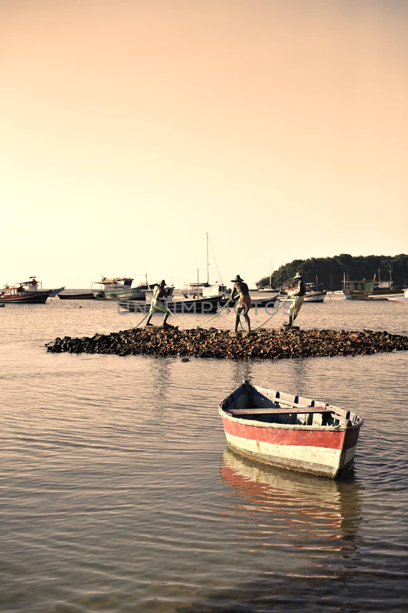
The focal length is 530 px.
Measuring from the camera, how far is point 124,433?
11203 mm

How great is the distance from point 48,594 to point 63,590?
147mm

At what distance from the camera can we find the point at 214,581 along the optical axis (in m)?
5.48

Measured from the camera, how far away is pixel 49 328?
47500mm

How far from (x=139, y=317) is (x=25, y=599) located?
57.1 meters

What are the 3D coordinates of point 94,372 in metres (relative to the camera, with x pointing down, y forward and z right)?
(2.57, 20.73, -4.26)

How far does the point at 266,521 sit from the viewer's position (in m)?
6.89

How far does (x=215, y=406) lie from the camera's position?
45.6 ft

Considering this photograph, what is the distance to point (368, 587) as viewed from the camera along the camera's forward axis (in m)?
5.38

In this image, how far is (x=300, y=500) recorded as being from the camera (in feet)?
24.9

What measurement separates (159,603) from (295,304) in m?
23.9

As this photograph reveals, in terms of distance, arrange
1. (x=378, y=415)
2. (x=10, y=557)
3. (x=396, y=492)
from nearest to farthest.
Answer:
1. (x=10, y=557)
2. (x=396, y=492)
3. (x=378, y=415)

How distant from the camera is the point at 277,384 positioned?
682 inches

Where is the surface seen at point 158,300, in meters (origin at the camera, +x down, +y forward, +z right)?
(-0.33, 29.75, -2.52)

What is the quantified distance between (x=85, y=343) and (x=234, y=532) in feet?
76.4

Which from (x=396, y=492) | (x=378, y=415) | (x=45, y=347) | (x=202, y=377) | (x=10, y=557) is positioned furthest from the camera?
(x=45, y=347)

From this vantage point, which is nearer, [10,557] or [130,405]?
[10,557]

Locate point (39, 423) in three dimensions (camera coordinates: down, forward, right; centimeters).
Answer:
(268, 1214, -375)

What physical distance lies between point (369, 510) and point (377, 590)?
189 centimetres

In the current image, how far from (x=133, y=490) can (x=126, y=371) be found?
1327 cm

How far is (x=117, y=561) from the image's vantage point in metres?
5.93

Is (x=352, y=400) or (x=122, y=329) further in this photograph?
(x=122, y=329)

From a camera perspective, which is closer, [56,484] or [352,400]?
[56,484]
